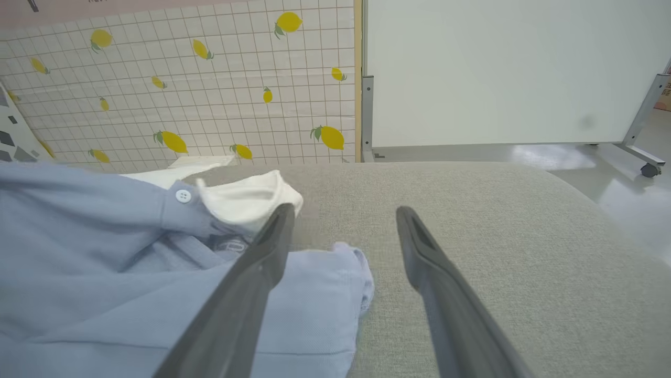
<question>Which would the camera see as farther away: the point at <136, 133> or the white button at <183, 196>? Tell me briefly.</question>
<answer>the point at <136, 133></answer>
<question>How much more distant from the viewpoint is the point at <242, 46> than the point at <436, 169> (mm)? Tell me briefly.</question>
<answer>By about 356 mm.</answer>
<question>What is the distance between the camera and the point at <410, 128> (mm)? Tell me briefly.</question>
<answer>1078 mm, roughly.</answer>
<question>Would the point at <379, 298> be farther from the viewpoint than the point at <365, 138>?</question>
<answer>no</answer>
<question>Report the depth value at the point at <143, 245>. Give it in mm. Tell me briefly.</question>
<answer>209 mm, roughly.</answer>
